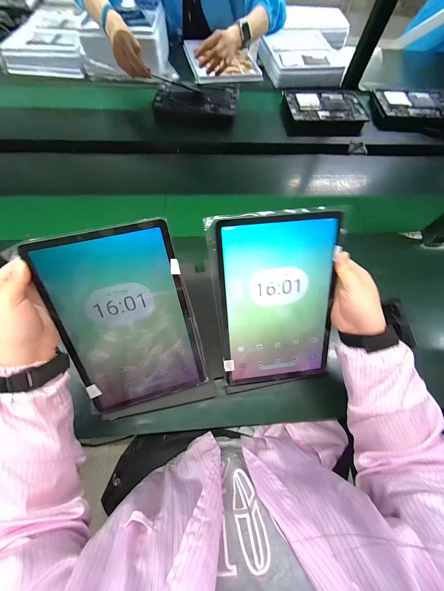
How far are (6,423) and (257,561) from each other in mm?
281

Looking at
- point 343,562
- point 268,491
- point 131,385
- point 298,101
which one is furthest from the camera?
point 298,101

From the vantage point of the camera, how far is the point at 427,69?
45.33 inches

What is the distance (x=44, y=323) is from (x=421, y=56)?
6.447ft

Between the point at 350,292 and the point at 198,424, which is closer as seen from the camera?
the point at 350,292

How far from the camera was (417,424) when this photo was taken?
0.297 m

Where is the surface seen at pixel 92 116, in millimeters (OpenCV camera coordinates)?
(-493, -680, 853)

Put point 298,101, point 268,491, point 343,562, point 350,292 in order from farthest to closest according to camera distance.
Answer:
1. point 298,101
2. point 350,292
3. point 268,491
4. point 343,562

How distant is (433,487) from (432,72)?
5.929 feet

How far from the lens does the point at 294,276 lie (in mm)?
313

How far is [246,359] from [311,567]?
21.1 cm

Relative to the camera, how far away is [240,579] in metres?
0.198

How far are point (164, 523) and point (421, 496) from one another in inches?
10.83

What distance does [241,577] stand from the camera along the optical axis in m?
0.200

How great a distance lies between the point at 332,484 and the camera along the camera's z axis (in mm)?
293

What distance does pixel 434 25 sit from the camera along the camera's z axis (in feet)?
3.109

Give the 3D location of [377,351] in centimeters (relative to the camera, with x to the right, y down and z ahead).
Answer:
(20.3, 7.3, 29.4)

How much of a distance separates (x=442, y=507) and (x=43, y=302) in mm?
489

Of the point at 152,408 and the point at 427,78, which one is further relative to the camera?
the point at 427,78

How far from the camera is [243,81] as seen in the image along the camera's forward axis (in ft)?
2.753

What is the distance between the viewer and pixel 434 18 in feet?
3.030

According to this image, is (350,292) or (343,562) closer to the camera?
(343,562)

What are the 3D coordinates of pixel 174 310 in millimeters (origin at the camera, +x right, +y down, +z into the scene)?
(-66, 21, 313)
